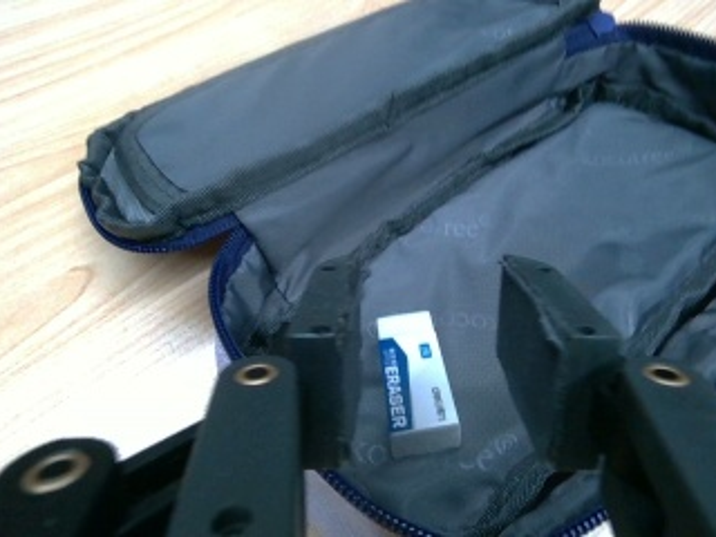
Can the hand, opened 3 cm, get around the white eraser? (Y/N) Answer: Y.
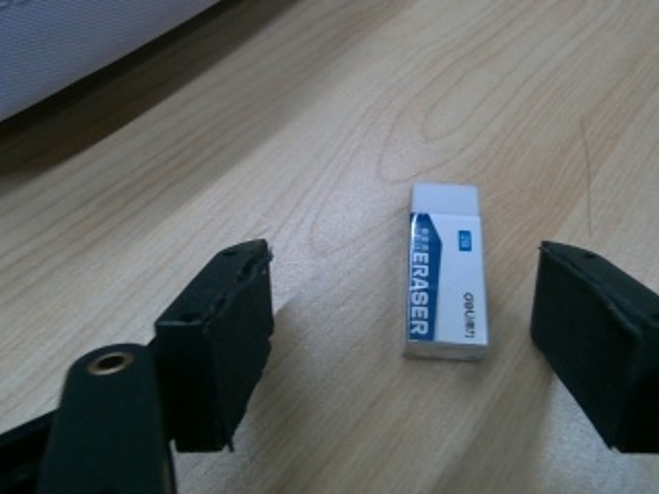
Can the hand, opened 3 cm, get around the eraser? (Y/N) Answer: Y.
